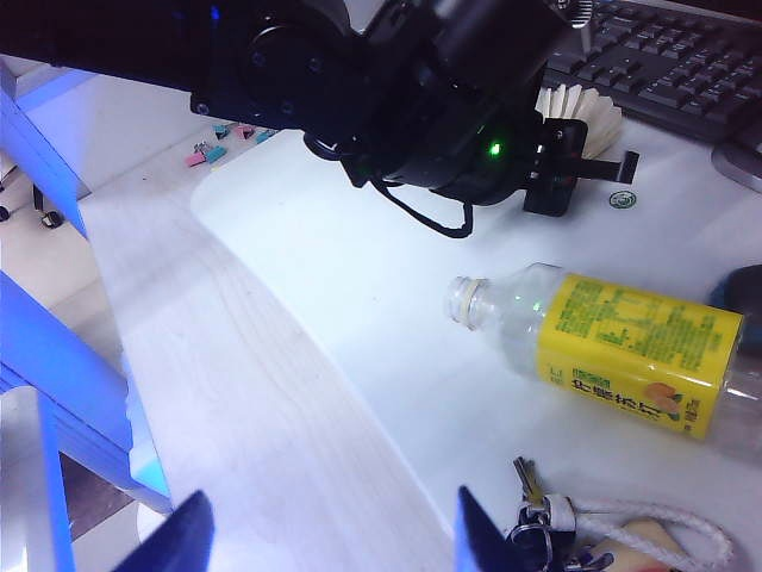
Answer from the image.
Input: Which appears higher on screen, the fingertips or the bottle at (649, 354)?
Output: In the picture, the bottle at (649, 354) appears higher than the fingertips.
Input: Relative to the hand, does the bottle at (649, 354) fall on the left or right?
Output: Hmm, right.
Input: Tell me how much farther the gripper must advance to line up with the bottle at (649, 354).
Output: That'd be 0.141 m.
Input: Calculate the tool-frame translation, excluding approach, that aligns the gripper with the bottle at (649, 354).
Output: The gripper should go 0.129 m right and 0.080 m down.
